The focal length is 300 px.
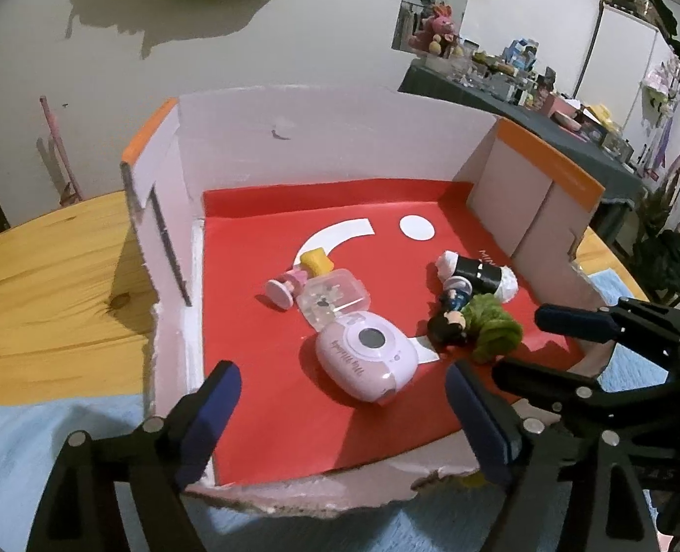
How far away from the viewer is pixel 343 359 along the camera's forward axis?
0.14 m

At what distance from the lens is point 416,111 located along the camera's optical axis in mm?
212

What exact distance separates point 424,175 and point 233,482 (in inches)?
10.61

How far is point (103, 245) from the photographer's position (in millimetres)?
204

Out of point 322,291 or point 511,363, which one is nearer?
point 511,363

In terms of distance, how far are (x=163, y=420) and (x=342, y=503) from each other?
0.07 m

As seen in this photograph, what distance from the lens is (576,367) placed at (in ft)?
0.52

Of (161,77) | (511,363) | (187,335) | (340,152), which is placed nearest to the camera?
(511,363)

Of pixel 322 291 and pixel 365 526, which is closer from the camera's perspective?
pixel 365 526

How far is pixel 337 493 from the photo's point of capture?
9.5cm

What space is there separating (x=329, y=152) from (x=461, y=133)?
12.0 cm

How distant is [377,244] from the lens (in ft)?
0.77

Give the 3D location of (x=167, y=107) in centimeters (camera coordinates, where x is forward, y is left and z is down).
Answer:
(13.5, 10.1, -9.9)

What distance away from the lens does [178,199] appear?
17.2 cm

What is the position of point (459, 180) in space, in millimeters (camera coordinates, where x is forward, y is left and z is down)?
(269, -116, -94)

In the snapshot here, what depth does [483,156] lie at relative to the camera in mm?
252

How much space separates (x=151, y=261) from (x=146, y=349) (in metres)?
0.07

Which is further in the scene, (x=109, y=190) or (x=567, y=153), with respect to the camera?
(x=109, y=190)

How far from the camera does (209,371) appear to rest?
0.477 ft

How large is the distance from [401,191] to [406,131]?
0.189ft

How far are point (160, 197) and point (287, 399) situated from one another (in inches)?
4.68

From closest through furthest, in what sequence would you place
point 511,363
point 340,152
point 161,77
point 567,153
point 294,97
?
point 511,363 < point 294,97 < point 340,152 < point 567,153 < point 161,77

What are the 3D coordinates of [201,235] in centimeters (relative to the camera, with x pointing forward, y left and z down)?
(21.4, 10.6, -3.2)
